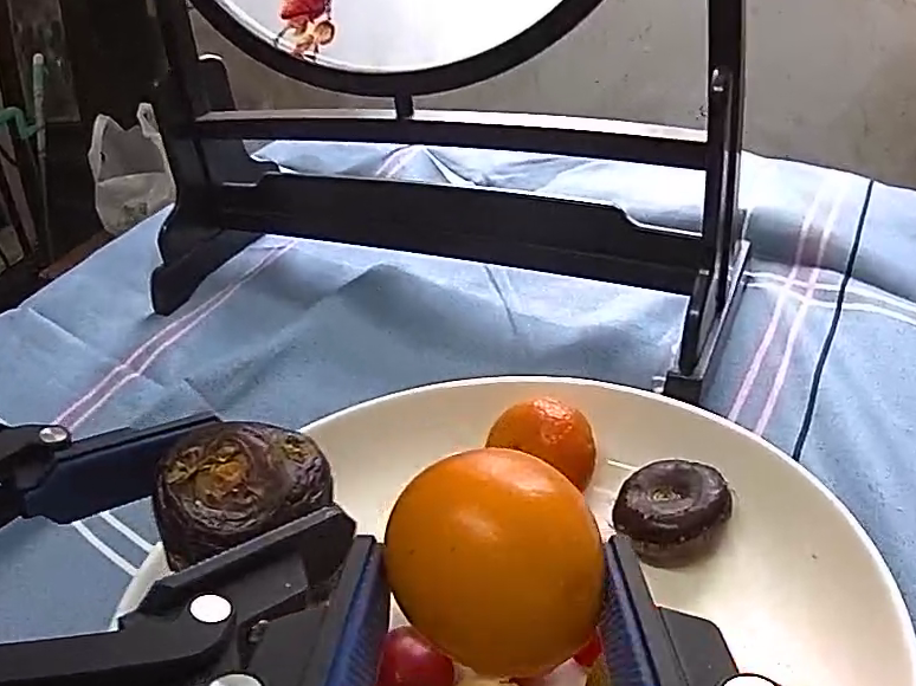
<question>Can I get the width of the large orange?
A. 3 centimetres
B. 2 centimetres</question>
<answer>A</answer>
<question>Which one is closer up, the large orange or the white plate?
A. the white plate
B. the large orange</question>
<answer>B</answer>
